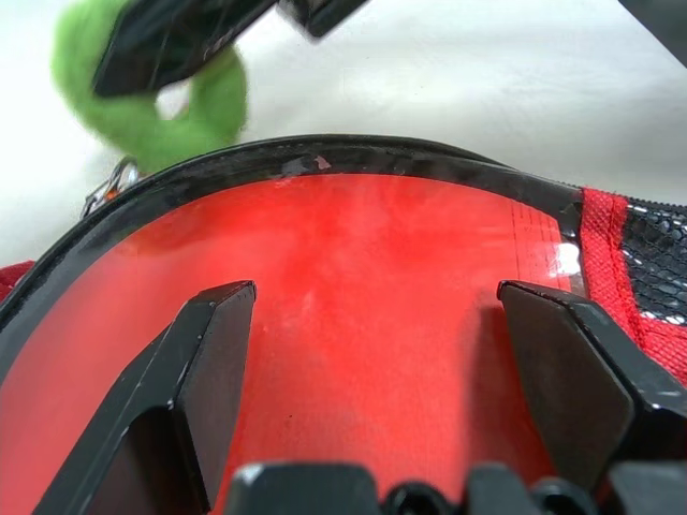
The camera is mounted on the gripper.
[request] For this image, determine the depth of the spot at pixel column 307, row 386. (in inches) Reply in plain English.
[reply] The depth of the spot at pixel column 307, row 386 is 4.0 inches.
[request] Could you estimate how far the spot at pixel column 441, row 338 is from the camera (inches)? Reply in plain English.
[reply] The camera is separated from the spot at pixel column 441, row 338 by 4.2 inches.
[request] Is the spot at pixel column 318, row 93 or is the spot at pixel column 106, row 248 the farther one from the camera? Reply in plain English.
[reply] Of the spot at pixel column 318, row 93 and the spot at pixel column 106, row 248, the more distant from the viewpoint is the spot at pixel column 318, row 93.
